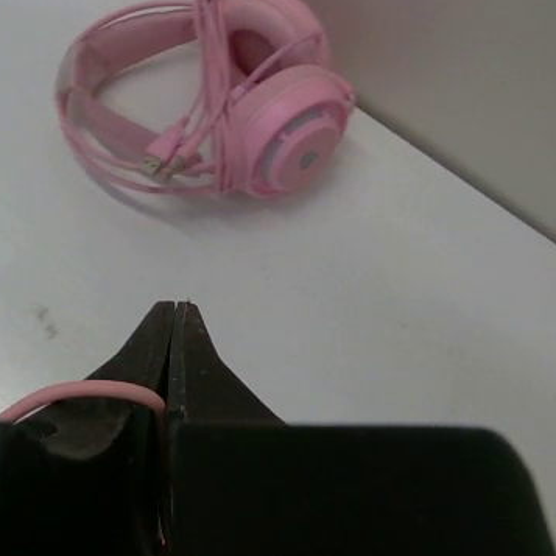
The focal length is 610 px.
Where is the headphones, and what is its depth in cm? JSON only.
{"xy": [270, 111], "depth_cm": 40.7}
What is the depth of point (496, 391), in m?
0.454
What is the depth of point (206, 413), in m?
0.082
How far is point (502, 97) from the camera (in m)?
0.436
